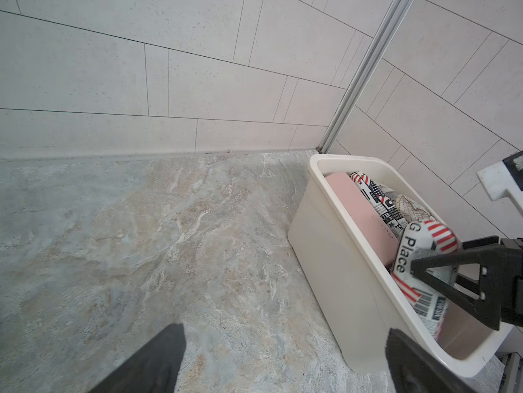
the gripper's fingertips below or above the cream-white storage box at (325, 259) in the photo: below
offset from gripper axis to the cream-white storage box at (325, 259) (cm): 6 to the right, 15 down
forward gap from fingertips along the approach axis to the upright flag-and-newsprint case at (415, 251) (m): 0.14
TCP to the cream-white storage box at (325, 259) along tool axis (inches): 9
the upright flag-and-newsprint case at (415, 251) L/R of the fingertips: right
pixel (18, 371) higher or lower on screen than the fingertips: lower
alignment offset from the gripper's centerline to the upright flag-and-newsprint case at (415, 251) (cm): 15 to the right, 7 down
